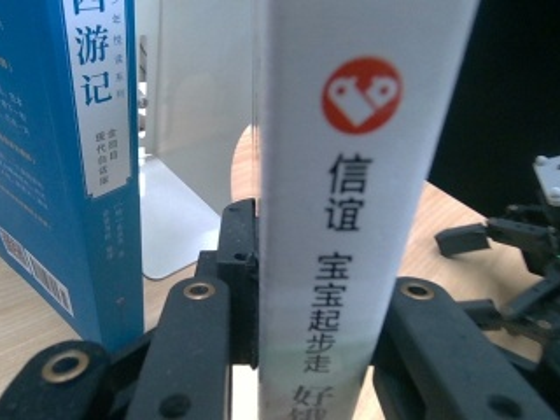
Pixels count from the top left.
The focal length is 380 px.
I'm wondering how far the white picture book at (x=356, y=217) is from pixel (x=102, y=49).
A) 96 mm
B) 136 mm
A)
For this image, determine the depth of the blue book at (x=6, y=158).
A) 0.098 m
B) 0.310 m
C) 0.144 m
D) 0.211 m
C)
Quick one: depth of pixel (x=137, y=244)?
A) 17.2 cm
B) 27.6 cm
A)
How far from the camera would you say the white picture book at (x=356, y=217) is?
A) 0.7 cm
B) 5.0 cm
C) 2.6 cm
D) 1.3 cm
B)
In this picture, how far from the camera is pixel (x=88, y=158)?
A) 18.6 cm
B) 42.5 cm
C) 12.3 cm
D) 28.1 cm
C)
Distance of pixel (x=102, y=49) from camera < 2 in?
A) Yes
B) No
B)
